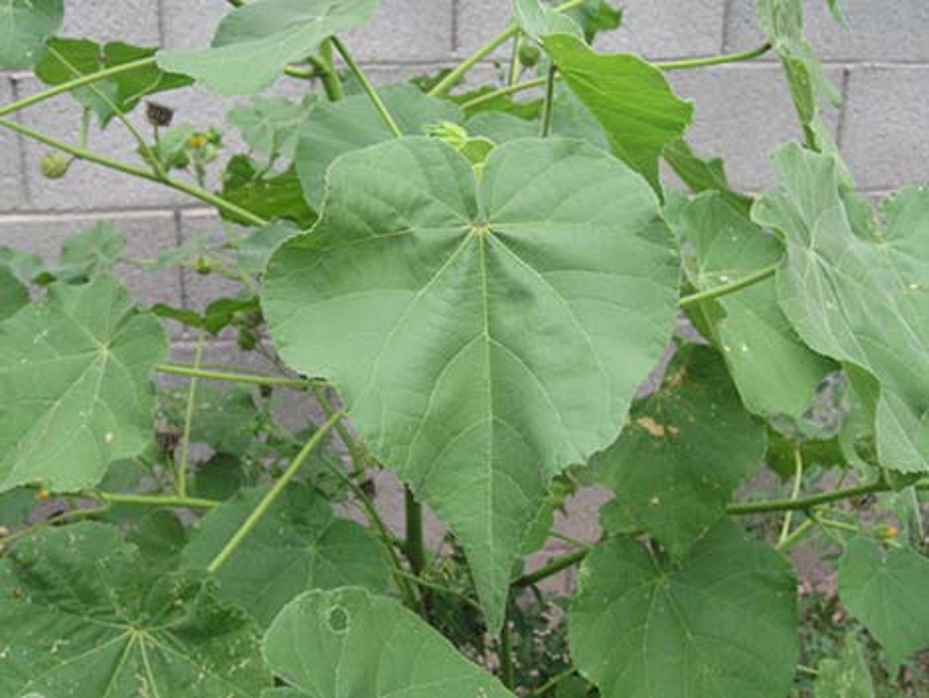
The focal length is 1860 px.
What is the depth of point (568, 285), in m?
0.741
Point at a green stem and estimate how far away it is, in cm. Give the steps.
Position in the image: (659, 64)
Endpoints: (465, 103), (769, 48)
Size in the image = sqrt((769 - 465)^2 + (103 - 48)^2) = 309 px
True size: about 16.0 cm
Distance from the camera = focal length * true size / size in the image = 1860 * 16.0 / 309 = 96.3 cm
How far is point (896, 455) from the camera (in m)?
0.799
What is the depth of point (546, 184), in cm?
76.2
